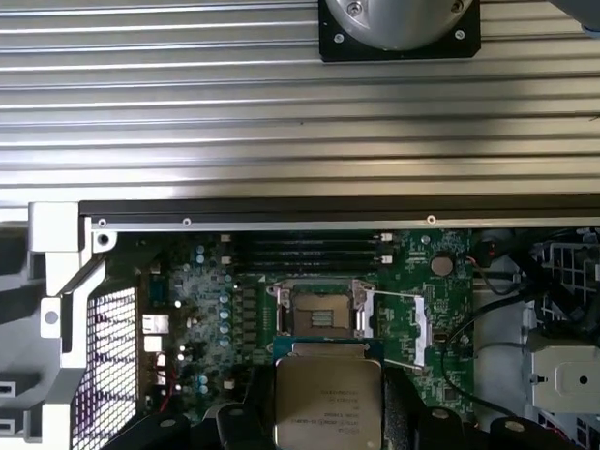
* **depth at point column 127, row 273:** 288 millimetres.
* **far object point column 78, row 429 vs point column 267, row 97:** Point column 267, row 97.
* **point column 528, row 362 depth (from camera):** 281 millimetres.
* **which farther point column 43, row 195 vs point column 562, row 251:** Point column 43, row 195.
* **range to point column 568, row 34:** 383 millimetres.
